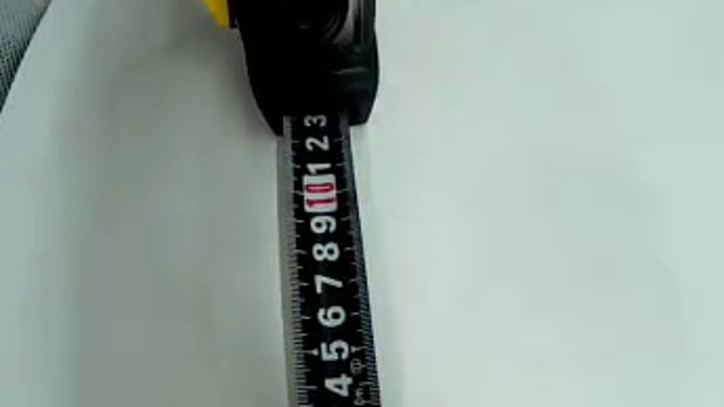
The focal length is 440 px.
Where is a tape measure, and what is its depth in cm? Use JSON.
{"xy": [338, 403], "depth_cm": 11.2}
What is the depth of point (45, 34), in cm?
19.6
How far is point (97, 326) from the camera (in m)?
0.143
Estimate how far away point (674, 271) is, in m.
0.141
